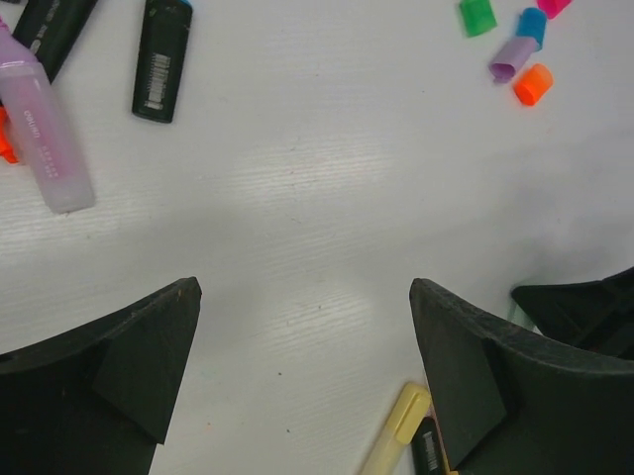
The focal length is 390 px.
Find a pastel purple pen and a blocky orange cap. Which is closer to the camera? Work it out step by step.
Pastel purple pen: at (43, 133), depth ~ 20.8 cm
Blocky orange cap: at (536, 81), depth ~ 34.9 cm
Compare the depths: 20.8 < 34.9
Closer: pastel purple pen
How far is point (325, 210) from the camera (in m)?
0.291
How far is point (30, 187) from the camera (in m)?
0.222
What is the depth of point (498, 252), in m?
0.357
